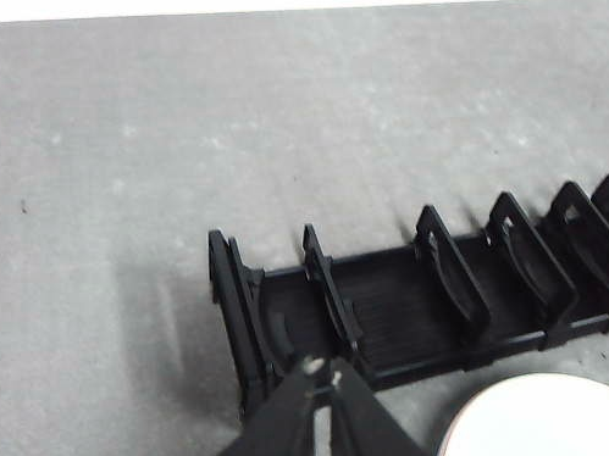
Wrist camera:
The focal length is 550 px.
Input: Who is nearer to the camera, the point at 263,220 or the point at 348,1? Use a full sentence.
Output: Comparing how far the point at 263,220 and the point at 348,1 are from the camera, the nearer is the point at 263,220.
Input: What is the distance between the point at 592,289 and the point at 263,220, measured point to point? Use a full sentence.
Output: The direct distance between the point at 592,289 and the point at 263,220 works out to 0.292 meters.
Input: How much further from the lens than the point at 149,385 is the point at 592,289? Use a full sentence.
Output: Subtracting the depth of the point at 149,385 from that of the point at 592,289 gives 0.072 meters.
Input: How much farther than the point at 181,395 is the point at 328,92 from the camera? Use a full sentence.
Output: Depth-wise, the point at 328,92 exceeds the point at 181,395 by 0.244 meters.
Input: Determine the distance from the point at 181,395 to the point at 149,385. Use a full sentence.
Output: The distance separating the point at 181,395 and the point at 149,385 is roughly 0.024 meters.
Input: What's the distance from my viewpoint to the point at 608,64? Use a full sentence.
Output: The point at 608,64 sits 0.742 meters from the camera.
